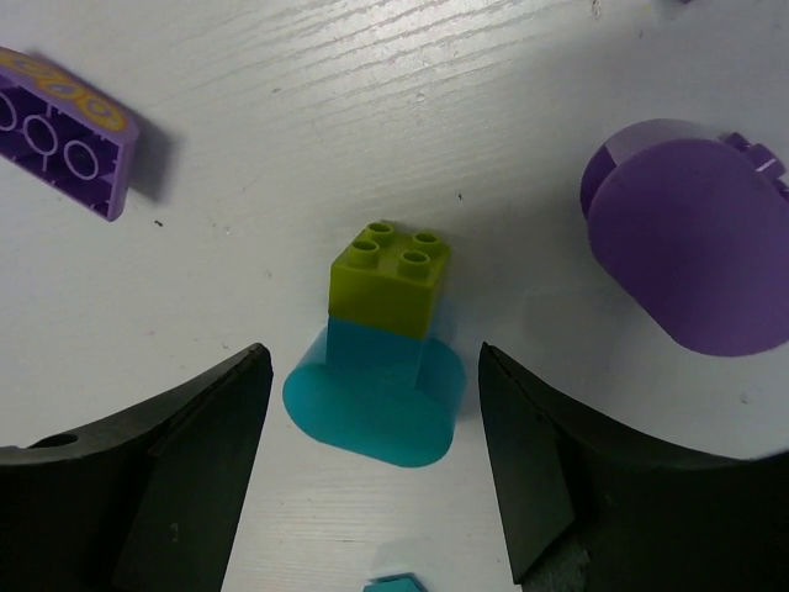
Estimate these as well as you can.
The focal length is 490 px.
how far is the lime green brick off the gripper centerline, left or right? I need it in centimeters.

right 0.4 cm

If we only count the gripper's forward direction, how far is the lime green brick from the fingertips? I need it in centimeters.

1.4 cm

